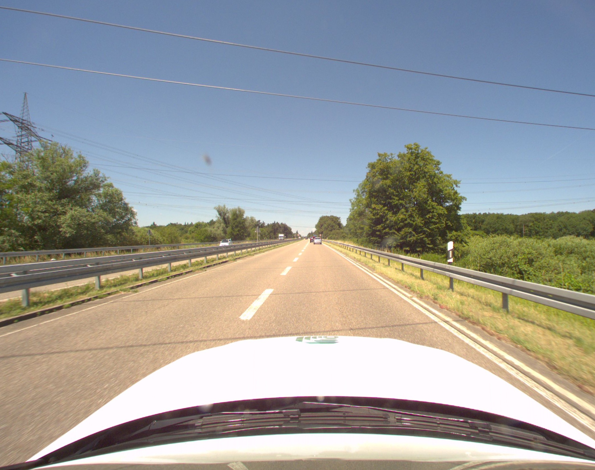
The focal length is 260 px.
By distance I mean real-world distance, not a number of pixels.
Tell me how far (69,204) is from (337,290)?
35703 millimetres

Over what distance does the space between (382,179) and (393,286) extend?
23.9 m

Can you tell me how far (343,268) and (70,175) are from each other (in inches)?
1380

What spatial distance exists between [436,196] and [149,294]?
2354cm

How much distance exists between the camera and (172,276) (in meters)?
10.8

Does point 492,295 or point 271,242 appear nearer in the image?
point 492,295

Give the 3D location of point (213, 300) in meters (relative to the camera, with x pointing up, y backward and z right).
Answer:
(-1.60, -6.69, -2.06)

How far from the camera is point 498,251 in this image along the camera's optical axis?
1487 centimetres

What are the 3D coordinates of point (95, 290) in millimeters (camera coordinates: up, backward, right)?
(-1623, -8163, -5916)

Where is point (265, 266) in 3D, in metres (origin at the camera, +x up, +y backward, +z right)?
(-1.67, -14.20, -1.65)

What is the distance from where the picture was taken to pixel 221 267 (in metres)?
14.0

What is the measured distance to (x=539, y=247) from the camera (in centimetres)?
1485

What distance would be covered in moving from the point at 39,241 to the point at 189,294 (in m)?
31.4

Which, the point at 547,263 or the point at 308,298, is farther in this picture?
the point at 547,263

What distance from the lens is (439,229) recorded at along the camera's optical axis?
2291 cm

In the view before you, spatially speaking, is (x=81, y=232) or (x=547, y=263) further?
(x=81, y=232)

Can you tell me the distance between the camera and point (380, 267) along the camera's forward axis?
1145 cm

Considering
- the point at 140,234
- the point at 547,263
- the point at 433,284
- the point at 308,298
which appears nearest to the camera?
the point at 308,298

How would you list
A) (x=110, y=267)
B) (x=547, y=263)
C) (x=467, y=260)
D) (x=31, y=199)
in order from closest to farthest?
(x=110, y=267)
(x=547, y=263)
(x=467, y=260)
(x=31, y=199)

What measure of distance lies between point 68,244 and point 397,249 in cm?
3634

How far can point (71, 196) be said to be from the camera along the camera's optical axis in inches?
1329

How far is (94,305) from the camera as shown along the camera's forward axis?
650 cm

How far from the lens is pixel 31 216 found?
28306 millimetres
